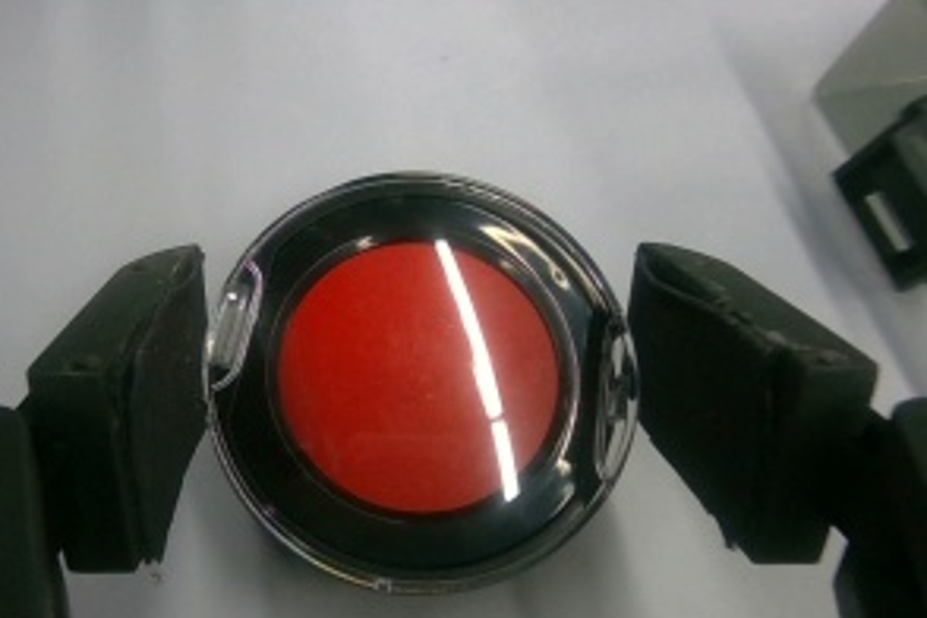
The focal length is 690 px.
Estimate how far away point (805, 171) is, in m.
0.143
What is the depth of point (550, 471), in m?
0.085
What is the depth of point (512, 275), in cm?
9.1
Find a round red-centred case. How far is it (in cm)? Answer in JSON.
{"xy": [420, 383], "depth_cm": 8.7}
